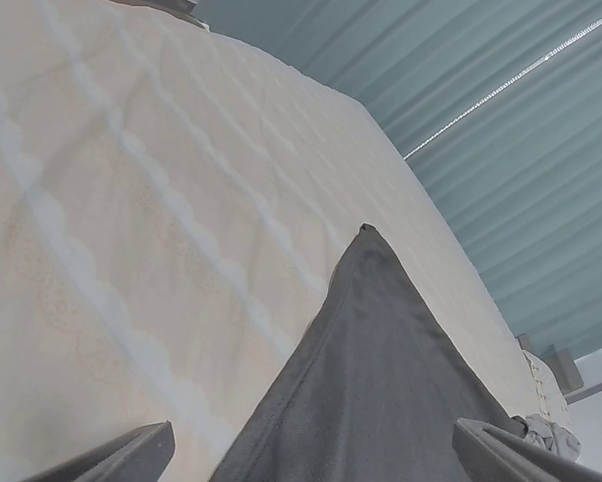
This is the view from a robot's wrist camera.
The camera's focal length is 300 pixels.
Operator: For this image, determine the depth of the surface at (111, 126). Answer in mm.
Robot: Around 184 millimetres
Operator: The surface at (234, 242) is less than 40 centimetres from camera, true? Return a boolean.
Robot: True
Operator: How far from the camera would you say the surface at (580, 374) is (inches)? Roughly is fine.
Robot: Around 52 inches
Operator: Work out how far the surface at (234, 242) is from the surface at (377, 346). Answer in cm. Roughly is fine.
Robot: Around 16 centimetres
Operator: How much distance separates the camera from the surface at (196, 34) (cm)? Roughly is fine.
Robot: Around 38 centimetres
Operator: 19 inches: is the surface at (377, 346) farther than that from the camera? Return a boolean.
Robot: False
